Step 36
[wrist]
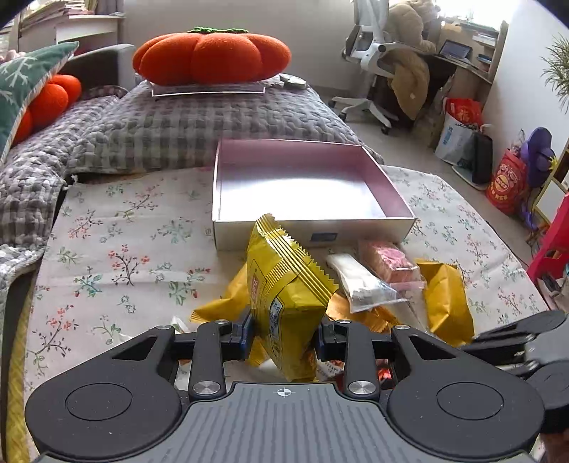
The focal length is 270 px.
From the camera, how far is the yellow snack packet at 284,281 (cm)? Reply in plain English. The yellow snack packet at 284,281 lies at roughly 10.7 centimeters from the camera.
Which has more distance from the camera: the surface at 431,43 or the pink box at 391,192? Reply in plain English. Of the pink box at 391,192 and the surface at 431,43, the one with the larger depth is the surface at 431,43.
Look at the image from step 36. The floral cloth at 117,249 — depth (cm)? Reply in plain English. In camera coordinates, the floral cloth at 117,249 has a depth of 27.4 centimeters.
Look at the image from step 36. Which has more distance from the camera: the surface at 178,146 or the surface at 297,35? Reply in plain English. As for the surface at 297,35 and the surface at 178,146, the farther away is the surface at 297,35.
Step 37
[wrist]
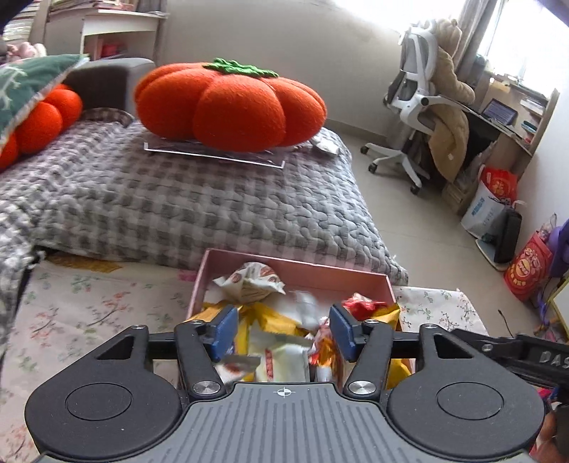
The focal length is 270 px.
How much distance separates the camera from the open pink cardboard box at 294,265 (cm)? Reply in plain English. From where the picture was taken, the open pink cardboard box at 294,265 is about 34.7 centimeters away.
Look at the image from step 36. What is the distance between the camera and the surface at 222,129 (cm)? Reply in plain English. Judging by eye, the surface at 222,129 is 40.6 centimeters from the camera.
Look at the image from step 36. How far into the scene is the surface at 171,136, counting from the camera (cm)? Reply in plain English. Judging by eye, the surface at 171,136 is 38.3 centimeters from the camera.
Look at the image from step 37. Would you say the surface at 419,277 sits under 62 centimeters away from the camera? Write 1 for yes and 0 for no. 0
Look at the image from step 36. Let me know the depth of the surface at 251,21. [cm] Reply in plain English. The camera is separated from the surface at 251,21 by 156.2 centimeters.
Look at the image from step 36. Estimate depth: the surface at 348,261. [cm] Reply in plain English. In camera coordinates, the surface at 348,261 has a depth of 27.0 centimeters.
